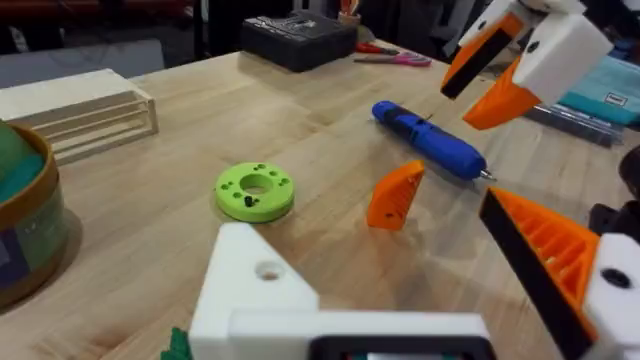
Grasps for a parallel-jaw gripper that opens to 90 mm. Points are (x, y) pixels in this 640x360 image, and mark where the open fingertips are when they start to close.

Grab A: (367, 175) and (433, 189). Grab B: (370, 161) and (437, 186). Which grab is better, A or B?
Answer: A

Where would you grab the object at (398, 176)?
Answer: [[366, 171], [436, 199]]

